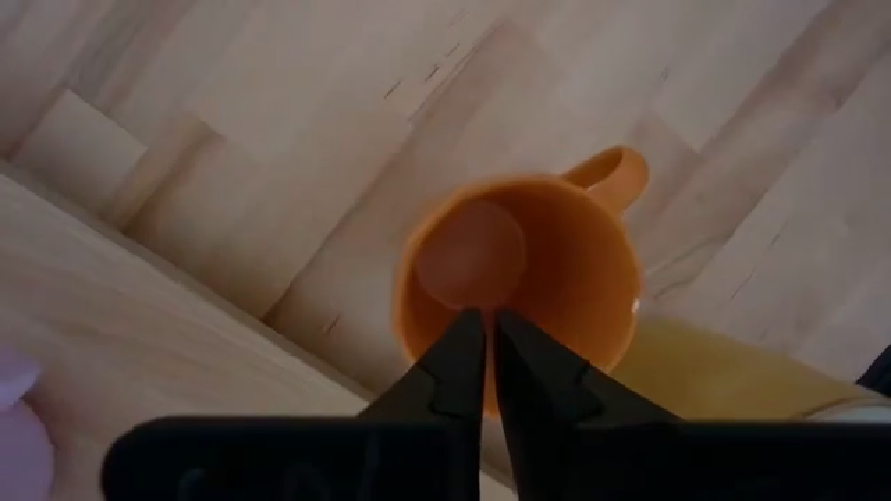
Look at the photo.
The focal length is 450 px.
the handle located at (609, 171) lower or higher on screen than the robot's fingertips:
higher
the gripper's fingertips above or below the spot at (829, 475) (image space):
above
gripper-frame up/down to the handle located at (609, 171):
up: 26 millimeters
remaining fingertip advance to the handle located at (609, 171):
81 millimeters
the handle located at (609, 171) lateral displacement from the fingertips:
right: 53 millimeters
